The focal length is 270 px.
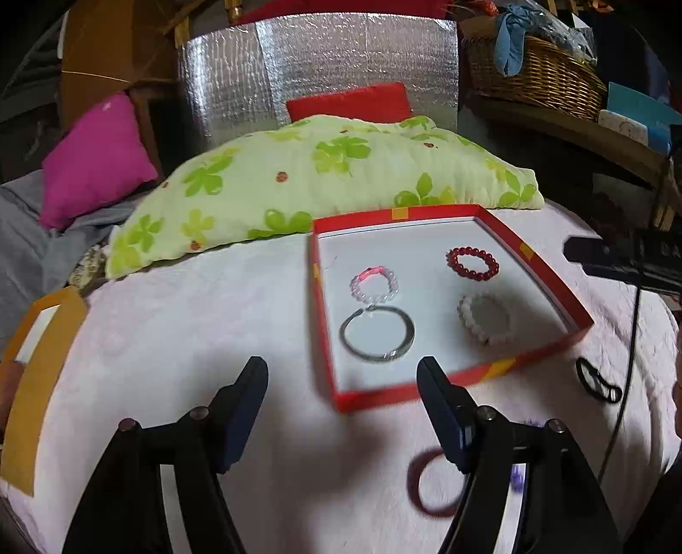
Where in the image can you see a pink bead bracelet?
[374, 282]

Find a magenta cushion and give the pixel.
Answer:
(97, 161)

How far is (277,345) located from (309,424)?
0.085 metres

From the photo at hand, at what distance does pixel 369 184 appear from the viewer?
0.389m

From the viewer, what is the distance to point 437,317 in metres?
0.236

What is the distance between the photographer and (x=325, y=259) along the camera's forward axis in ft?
1.075

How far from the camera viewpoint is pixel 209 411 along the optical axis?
0.072 m

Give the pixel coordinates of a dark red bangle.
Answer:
[430, 484]

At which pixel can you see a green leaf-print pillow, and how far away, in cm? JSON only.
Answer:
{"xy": [323, 177], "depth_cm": 38.3}

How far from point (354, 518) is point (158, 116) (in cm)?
106.6

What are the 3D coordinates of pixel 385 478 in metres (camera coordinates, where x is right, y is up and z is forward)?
(0.030, -0.131, 0.134)

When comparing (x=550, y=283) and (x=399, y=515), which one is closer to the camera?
(x=399, y=515)

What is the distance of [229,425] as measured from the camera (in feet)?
0.220

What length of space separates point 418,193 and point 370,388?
322mm

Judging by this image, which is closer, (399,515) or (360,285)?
(399,515)

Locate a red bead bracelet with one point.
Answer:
(472,262)

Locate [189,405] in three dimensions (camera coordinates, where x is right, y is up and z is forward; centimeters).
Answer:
(-13.2, -10.9, 18.2)

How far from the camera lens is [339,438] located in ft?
0.529

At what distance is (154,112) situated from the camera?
0.583m

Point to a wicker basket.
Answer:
(534, 69)

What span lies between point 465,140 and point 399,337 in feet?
1.959

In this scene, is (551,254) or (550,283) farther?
(551,254)

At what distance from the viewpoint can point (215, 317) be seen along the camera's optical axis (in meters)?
0.268
